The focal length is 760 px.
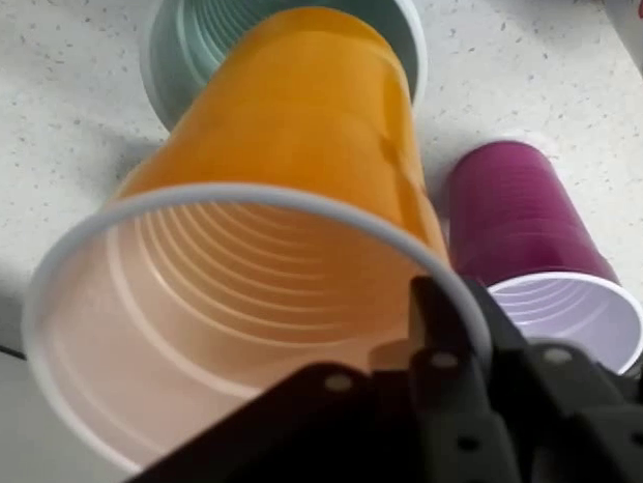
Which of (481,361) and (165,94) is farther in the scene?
(165,94)

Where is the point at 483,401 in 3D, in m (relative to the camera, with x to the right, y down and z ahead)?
(0.024, 0.024, 0.113)

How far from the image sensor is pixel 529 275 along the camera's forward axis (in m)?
0.314

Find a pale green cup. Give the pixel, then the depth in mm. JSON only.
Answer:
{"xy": [179, 23], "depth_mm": 249}

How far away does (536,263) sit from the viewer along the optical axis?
0.320m

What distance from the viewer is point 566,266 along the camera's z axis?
1.042ft

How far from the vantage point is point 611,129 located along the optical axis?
0.395m

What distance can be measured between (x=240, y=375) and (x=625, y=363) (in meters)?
0.231

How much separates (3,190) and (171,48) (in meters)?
0.235

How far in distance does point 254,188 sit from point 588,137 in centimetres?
32.1

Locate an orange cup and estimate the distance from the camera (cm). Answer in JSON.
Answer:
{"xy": [310, 120], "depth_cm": 14.6}

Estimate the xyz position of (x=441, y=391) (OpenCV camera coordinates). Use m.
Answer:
(0.019, 0.023, 0.118)

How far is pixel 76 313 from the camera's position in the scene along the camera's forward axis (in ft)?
0.510

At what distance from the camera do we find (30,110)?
40.2cm

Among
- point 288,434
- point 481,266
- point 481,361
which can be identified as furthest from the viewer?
point 481,266

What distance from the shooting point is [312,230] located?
0.713 feet

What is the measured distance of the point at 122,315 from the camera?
6.68 inches

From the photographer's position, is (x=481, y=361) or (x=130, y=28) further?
(x=130, y=28)

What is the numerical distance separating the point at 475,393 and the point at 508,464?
2.3cm
